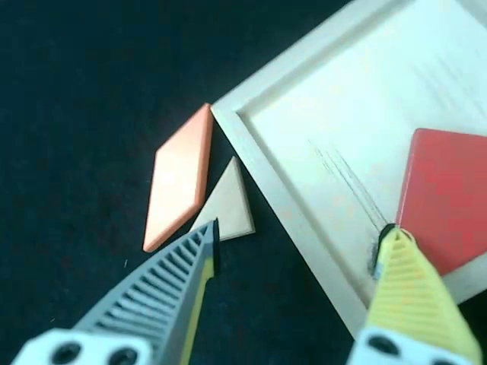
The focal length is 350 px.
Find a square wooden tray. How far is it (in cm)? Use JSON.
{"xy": [320, 125], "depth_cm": 15.1}
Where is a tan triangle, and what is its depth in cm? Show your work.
Pixel: (227, 203)
Edge pixels: (212, 193), (251, 215)
Size in the image = √((251 − 212)² + (215 − 193)²) = 45 px
Physical size ≈ 2.0 cm
Distance from the camera = focal length × physical size / size in the image = 350 × 2.0 / 45 = 15.6 cm
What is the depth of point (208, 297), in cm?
15.3
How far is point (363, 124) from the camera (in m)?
0.145
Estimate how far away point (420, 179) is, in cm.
12.9
